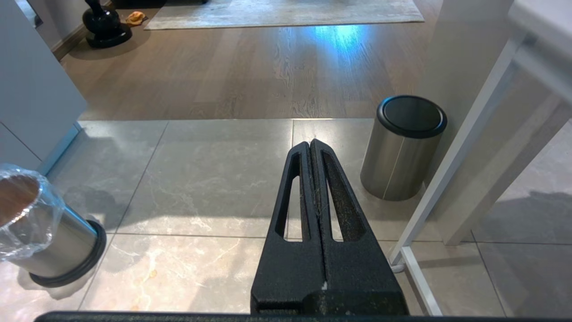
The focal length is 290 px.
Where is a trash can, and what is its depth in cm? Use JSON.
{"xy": [410, 123], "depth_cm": 84.6}
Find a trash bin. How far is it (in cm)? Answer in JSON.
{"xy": [52, 243], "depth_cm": 77.0}
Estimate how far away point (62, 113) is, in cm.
115.4
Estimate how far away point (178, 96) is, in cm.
147.1
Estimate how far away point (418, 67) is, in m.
1.56
